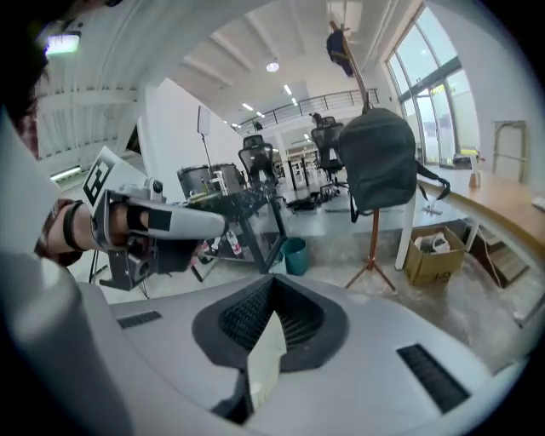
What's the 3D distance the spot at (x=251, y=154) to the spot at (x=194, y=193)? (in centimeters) about 97.2 centimeters
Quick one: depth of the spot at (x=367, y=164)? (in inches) about 17.9 inches
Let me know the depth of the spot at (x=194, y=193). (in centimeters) about 128.7 centimeters
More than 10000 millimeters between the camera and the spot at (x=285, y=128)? no
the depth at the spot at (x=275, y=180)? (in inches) about 80.6 inches
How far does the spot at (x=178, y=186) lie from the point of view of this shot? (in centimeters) about 151.8 centimeters
